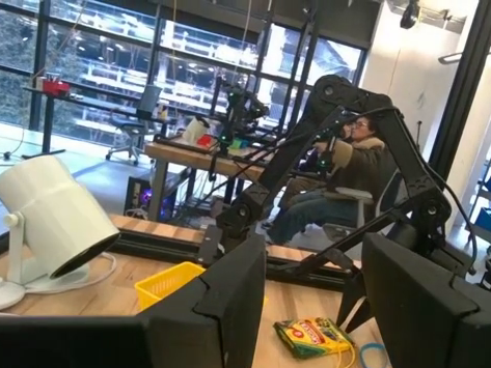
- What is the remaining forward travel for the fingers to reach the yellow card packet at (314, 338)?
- 11.5 in
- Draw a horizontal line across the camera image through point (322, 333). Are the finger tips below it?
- no
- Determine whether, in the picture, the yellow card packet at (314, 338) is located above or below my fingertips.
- below
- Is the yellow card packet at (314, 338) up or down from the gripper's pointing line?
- down
